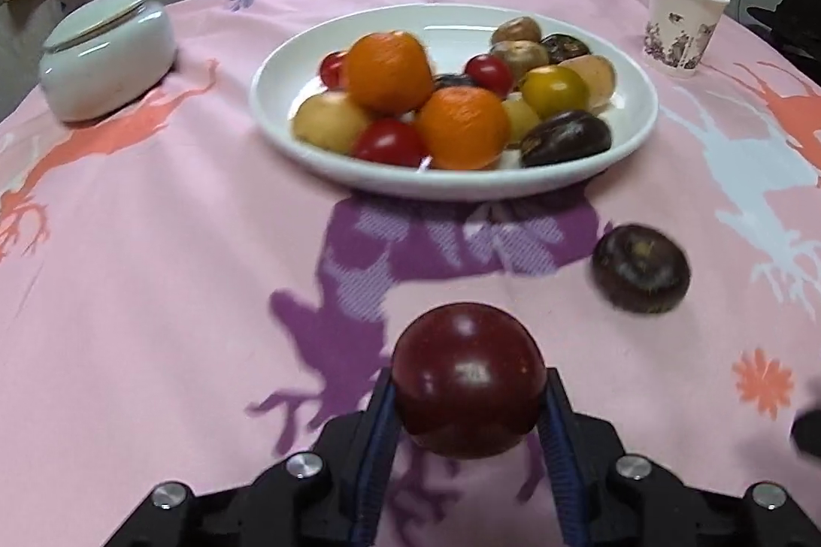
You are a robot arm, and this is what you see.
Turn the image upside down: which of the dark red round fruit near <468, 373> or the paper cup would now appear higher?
the dark red round fruit
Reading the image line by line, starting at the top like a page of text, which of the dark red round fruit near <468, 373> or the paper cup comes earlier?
the paper cup
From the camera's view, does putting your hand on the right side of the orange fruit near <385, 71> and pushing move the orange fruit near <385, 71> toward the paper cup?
no
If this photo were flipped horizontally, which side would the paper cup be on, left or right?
left
